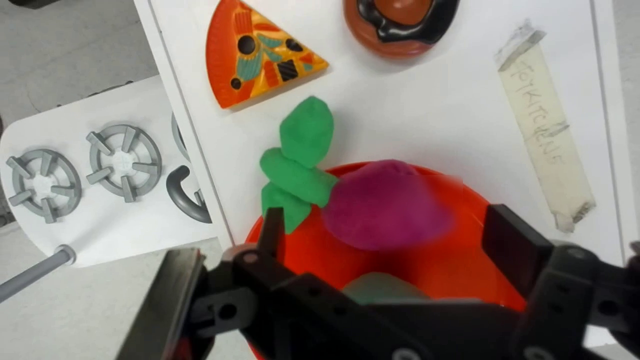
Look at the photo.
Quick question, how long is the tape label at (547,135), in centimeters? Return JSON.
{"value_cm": 12.4}
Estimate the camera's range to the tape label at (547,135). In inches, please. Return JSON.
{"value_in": 8.5}
